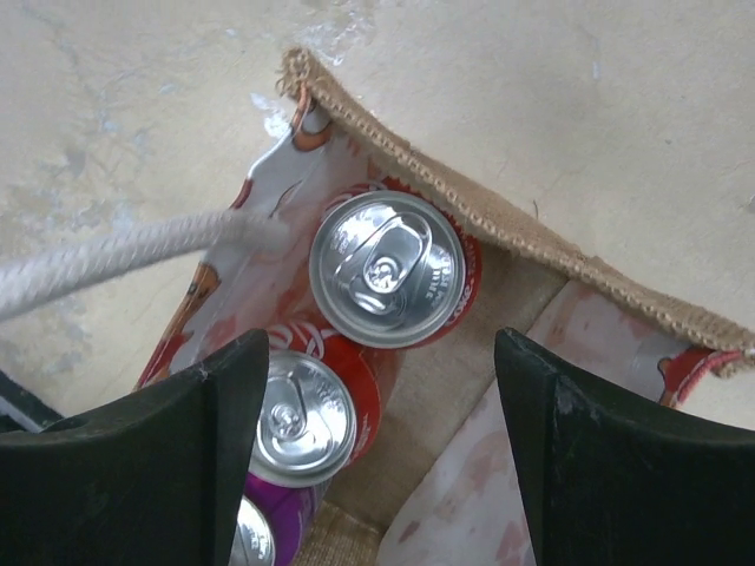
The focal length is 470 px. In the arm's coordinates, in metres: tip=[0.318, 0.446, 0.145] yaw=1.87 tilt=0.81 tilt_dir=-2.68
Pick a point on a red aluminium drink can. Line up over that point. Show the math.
Red aluminium drink can: pixel (368, 370)
Spot straight below the gripper: (387, 332)
Offset right in the image ≈ -0.010 m
Offset up in the image ≈ -0.019 m
Image right, in the arm's axes = (cos(yaw), sin(yaw)) = (cos(1.87), sin(1.87)) = (-0.295, 0.956)
Image up, in the arm's axes = (-sin(yaw), cos(yaw)) = (-0.956, -0.295)
Move = offset right × image right + offset up × image up = -0.010 × (-0.295, 0.956) + (-0.019) × (-0.956, -0.295) = (0.021, -0.004) m
Goal = tip + move = (0.318, 0.446) + (0.021, -0.004) = (0.339, 0.442) m
Distance to move = √(0.021² + (-0.004)²) = 0.021 m
Already lined up (within 0.02 m)? 0.021 ≥ 0.02, so no
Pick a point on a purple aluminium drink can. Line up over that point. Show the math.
Purple aluminium drink can: pixel (289, 507)
Spot straight below the gripper: (387, 332)
Offset right in the image ≈ -0.044 m
Offset up in the image ≈ -0.079 m
Image right, in the arm's axes = (cos(yaw), sin(yaw)) = (cos(1.87), sin(1.87)) = (-0.295, 0.956)
Image up, in the arm's axes = (-sin(yaw), cos(yaw)) = (-0.956, -0.295)
Move = offset right × image right + offset up × image up = -0.044 × (-0.295, 0.956) + (-0.079) × (-0.956, -0.295) = (0.089, -0.019) m
Goal = tip + move = (0.318, 0.446) + (0.089, -0.019) = (0.407, 0.427) m
Distance to move = √(0.089² + (-0.019)²) = 0.091 m
Already lined up (within 0.02 m)? 0.091 ≥ 0.02, so no
